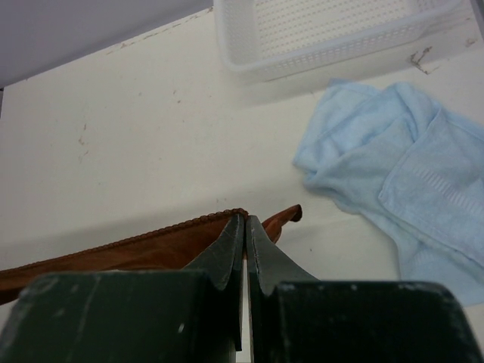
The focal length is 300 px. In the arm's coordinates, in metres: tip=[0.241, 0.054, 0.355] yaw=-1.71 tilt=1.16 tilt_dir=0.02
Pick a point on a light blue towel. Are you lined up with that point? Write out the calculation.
Light blue towel: pixel (397, 159)
Going straight down, the gripper lands at: (323, 250)
Gap right in the picture ≈ 0.115 m
Gap up in the picture ≈ 0.121 m
Picture right, in the arm's axes = (cos(yaw), sin(yaw)) = (cos(-1.71), sin(-1.71)) = (-0.139, -0.990)
Picture up, in the arm's axes = (-sin(yaw), cos(yaw)) = (0.990, -0.139)
Move = gap right × picture right + gap up × picture up = 0.115 × (-0.139, -0.990) + 0.121 × (0.990, -0.139) = (0.104, -0.131) m
New position = tip + move = (0.241, 0.054) + (0.104, -0.131) = (0.345, -0.077) m
Length of the move = √(0.104² + (-0.131)²) = 0.167 m
Lined up (within 0.02 m)? 0.167 ≥ 0.02, so no
